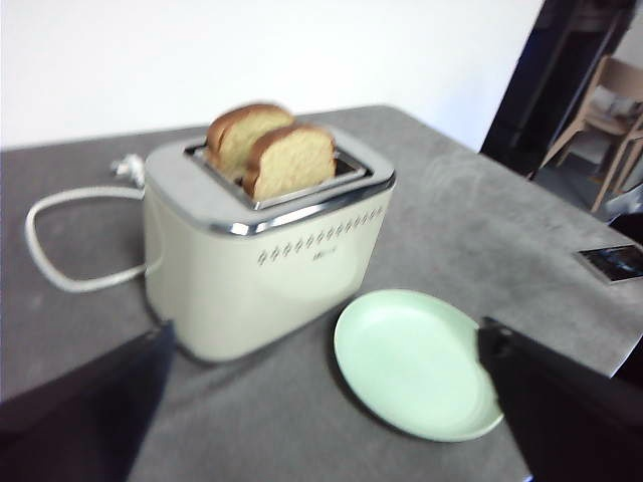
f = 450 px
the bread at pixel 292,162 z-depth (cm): 42.7
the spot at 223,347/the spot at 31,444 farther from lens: spot at 223,347
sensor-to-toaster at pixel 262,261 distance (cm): 39.5
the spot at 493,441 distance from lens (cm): 46.8
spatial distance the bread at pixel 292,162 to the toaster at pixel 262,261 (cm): 10.0
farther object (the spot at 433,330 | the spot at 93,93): spot at 93,93
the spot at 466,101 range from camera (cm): 155.0
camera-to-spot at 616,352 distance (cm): 62.0
